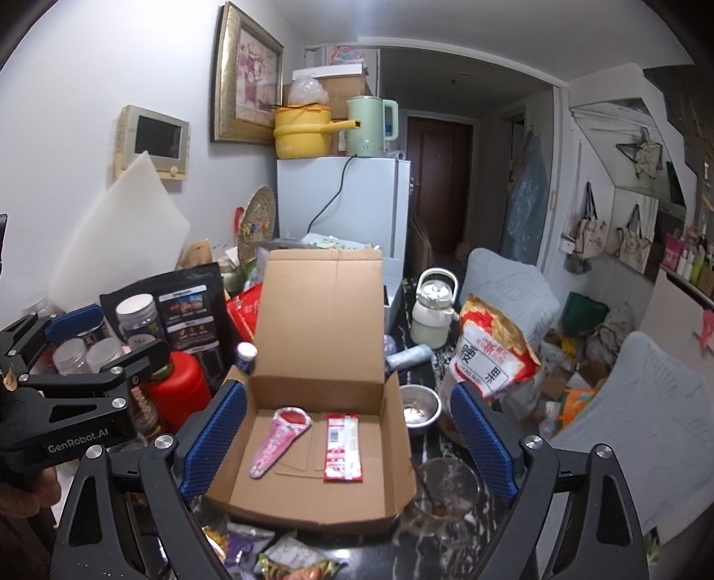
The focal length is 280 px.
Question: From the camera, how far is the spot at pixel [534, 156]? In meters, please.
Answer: 1.67 m

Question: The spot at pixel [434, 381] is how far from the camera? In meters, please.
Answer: 0.58 m

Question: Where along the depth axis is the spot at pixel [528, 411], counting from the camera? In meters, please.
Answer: 1.28 m

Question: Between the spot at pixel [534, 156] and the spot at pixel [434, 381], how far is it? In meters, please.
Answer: 2.06 m

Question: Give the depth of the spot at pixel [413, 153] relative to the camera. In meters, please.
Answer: 3.48 m

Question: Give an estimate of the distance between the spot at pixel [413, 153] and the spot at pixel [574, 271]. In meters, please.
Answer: 2.68 m

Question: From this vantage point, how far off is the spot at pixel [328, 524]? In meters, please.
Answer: 0.23 m

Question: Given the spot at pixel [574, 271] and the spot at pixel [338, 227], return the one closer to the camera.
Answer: the spot at pixel [338, 227]

